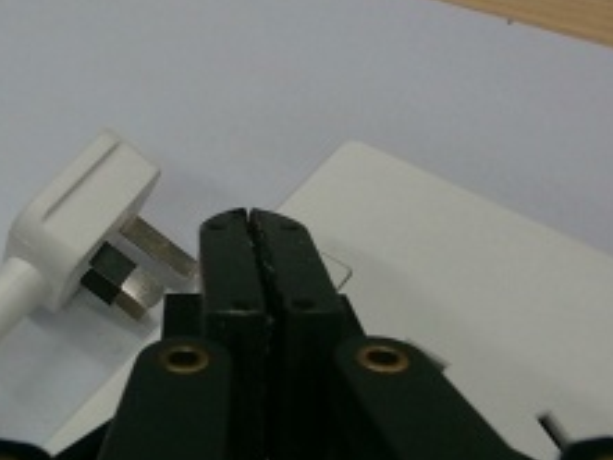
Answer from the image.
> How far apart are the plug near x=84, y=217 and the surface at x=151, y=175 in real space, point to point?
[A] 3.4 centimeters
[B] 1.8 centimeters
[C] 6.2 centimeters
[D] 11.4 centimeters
B
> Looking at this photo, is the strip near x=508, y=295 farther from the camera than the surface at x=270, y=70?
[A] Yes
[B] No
B
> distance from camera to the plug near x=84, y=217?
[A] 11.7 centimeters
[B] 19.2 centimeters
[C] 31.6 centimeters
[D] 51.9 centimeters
A
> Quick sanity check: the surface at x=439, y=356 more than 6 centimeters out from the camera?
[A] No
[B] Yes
B
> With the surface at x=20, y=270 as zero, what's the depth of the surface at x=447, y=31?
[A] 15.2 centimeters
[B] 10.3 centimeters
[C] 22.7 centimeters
B
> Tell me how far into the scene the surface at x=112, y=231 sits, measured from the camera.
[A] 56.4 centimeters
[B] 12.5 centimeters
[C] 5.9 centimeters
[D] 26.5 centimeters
B
